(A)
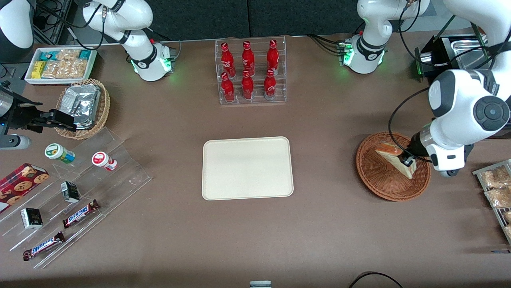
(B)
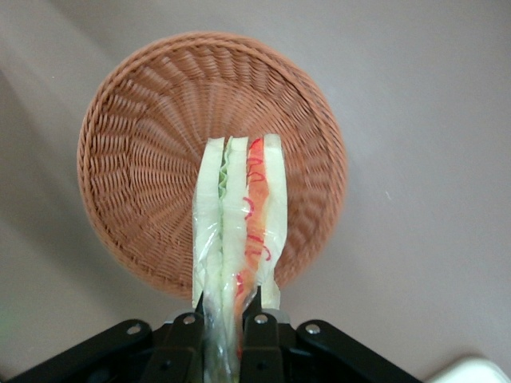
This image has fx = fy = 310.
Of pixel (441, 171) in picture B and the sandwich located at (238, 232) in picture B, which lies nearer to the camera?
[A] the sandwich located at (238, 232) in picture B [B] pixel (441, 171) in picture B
[A] the sandwich located at (238, 232) in picture B

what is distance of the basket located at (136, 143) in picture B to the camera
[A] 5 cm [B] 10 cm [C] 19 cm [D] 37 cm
[D] 37 cm

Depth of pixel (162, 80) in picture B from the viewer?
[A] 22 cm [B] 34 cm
[B] 34 cm

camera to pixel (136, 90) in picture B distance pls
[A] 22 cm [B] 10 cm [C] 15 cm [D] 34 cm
[D] 34 cm

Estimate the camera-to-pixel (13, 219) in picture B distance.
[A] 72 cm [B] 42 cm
[B] 42 cm

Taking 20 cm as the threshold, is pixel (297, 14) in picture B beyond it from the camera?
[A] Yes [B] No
[A] Yes

